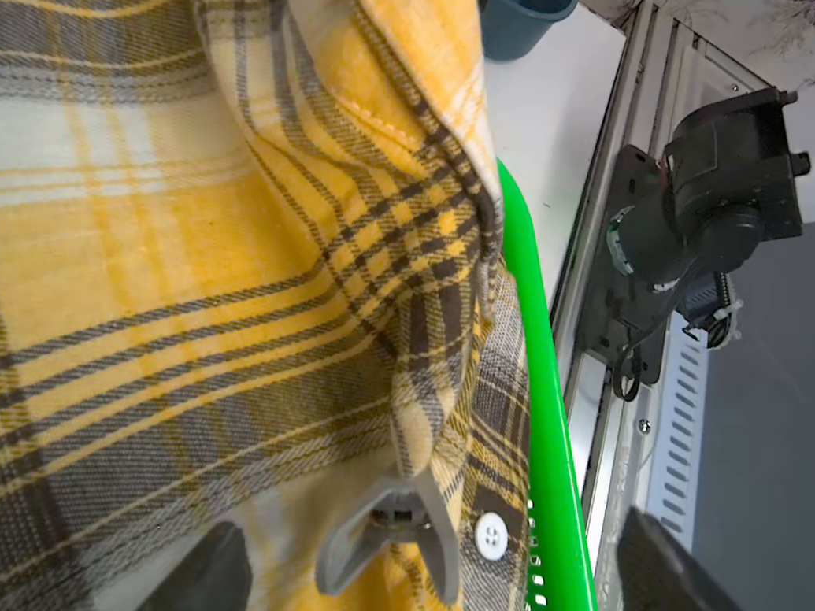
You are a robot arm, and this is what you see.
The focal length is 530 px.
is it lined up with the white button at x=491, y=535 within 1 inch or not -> Nope.
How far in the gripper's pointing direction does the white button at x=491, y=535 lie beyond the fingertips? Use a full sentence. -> Measured along the approach axis, the fingertips are short of the white button at x=491, y=535 by 0.052 metres.
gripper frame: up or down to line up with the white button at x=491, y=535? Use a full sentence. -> For pointing at the white button at x=491, y=535, the required vertical shift in the gripper's own frame is down.
